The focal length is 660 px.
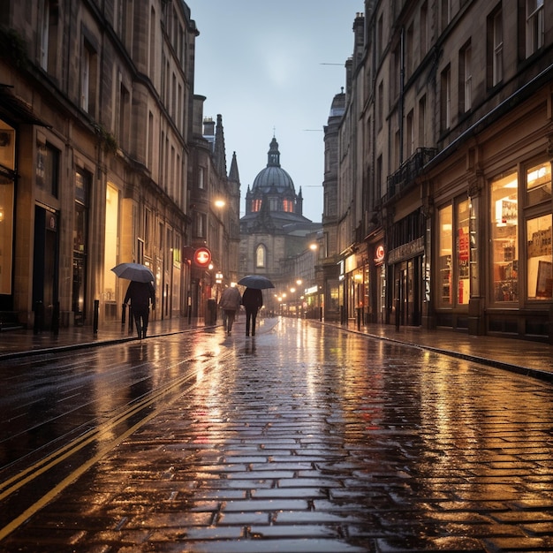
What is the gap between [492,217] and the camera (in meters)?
20.0

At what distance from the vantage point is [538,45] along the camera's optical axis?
17094mm

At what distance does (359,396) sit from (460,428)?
195cm

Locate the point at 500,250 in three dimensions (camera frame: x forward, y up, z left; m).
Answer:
(19.41, 0.76, -6.55)

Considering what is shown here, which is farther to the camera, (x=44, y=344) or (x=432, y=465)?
(x=44, y=344)

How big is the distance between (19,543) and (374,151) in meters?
38.6

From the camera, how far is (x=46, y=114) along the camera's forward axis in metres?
19.2

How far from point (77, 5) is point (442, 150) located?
542 inches

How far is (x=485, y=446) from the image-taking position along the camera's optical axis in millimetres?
4711

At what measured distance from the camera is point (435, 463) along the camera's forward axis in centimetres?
419

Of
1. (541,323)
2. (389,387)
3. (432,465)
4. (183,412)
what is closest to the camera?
(432,465)

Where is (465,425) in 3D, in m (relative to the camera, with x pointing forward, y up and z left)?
(5.57, -1.25, -1.58)

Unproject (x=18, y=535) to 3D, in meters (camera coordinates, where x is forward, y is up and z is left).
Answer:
(2.79, -1.09, 1.08)

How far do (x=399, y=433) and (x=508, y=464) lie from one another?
1138 millimetres

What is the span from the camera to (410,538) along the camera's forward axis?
110 inches

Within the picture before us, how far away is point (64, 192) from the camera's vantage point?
2117cm

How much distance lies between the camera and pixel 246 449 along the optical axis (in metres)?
4.57

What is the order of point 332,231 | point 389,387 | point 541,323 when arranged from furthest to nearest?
1. point 332,231
2. point 541,323
3. point 389,387

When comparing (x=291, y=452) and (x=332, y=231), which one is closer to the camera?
(x=291, y=452)

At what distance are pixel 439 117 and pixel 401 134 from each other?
6.24 m

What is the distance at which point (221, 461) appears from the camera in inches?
165

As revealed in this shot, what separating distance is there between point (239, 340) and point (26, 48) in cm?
947
